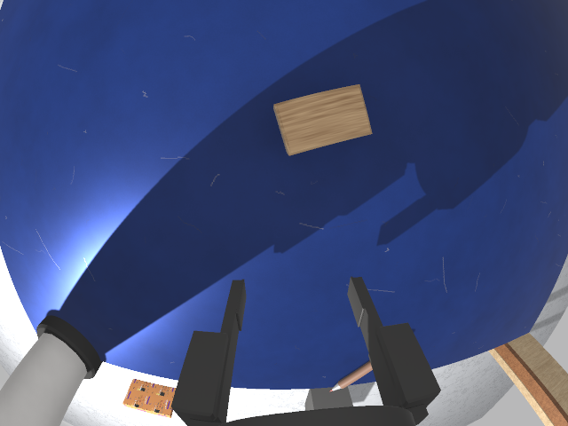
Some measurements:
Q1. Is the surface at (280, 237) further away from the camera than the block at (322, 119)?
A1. Yes.

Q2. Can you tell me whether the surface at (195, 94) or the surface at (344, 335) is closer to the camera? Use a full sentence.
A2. Comparing the surface at (195, 94) with the surface at (344, 335), the nearer to the camera is the surface at (195, 94).

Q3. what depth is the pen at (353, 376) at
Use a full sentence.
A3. The distance between the lens and the pen at (353, 376) is 208 mm.

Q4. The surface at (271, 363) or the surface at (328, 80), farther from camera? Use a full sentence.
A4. Of the surface at (271, 363) and the surface at (328, 80), the camera is farther from the surface at (271, 363).

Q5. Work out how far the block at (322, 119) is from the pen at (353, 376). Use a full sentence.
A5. In the real scene, the block at (322, 119) and the pen at (353, 376) are separated by 235 mm, point to point.

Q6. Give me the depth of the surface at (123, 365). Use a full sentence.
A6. The estimated depth of the surface at (123, 365) from the camera is 202 mm.

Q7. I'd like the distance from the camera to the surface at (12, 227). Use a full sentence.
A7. Along the camera's viewing axis, the surface at (12, 227) is 145 mm out.

